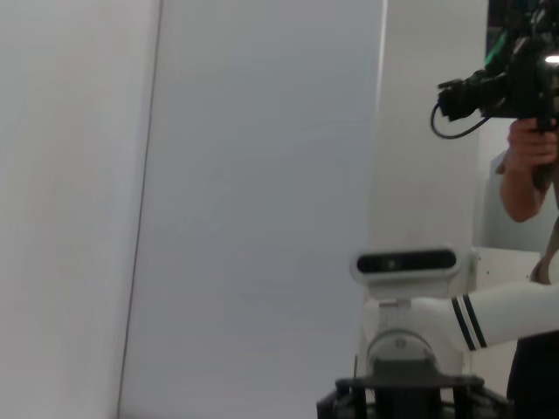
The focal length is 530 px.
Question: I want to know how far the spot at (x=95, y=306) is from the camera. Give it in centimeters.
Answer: 81.3

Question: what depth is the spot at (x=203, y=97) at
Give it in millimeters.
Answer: 919

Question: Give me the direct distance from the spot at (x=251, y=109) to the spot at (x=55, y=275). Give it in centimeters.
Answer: 40.7

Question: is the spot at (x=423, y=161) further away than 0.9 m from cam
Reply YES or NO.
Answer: YES

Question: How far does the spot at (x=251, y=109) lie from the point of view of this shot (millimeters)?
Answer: 900

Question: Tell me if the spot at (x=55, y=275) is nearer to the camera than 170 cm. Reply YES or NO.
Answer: YES

